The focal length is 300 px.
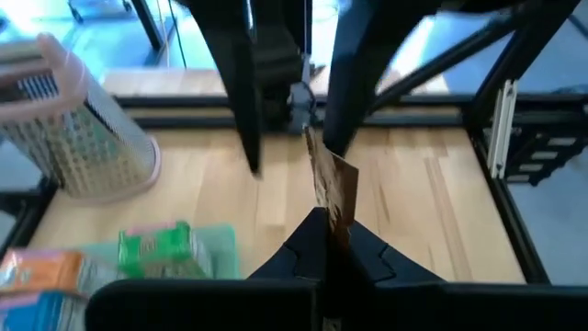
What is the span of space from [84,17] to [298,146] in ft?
8.98

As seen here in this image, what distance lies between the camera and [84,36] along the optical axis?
2198mm

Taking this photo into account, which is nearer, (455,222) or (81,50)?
(455,222)

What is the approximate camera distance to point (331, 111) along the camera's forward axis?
0.407 feet

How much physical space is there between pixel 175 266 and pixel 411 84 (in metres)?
0.42

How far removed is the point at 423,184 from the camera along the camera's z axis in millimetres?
488

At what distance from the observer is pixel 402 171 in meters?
0.50

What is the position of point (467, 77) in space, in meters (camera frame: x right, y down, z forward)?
(0.330, -0.176, 0.572)

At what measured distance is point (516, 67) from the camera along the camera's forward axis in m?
0.43

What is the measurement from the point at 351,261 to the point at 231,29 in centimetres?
8.0

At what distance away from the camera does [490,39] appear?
0.40 m

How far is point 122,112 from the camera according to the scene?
0.44 meters

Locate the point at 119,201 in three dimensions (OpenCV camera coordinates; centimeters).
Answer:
(-28.6, 5.4, 47.7)

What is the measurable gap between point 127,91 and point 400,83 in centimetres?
53.4

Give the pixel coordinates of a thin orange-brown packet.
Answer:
(328, 179)

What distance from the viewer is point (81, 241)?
441mm

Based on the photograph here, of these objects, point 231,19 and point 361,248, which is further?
point 231,19

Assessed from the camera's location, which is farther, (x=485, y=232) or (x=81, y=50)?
(x=81, y=50)
